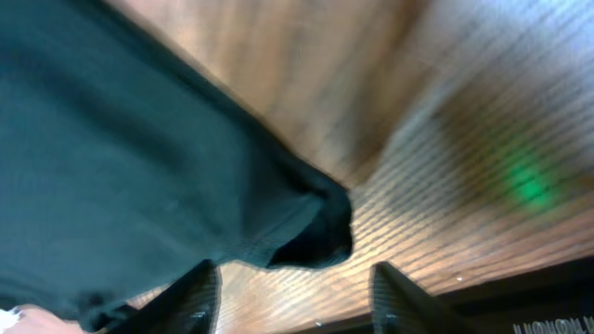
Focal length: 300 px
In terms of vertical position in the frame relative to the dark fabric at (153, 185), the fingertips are further down.
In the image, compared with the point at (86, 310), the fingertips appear higher.
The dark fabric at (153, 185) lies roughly 67 millimetres from the fingertips.
